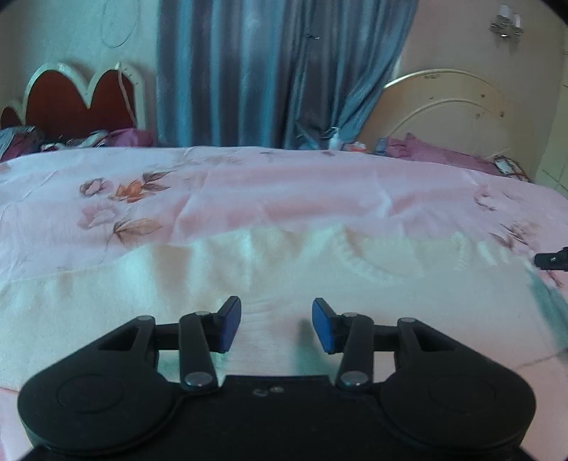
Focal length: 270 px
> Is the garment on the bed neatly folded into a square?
No, it is lying spread out across the bed.
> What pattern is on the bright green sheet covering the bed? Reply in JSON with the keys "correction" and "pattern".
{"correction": "The sheet is pale pink, not bright green", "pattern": "flowers and leaves"}
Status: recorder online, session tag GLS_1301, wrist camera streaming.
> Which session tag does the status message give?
GLS_1301
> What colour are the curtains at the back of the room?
The curtains are greyish blue.
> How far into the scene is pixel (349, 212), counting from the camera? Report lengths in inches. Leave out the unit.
11.5
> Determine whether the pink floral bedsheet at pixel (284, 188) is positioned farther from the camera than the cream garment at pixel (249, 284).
yes
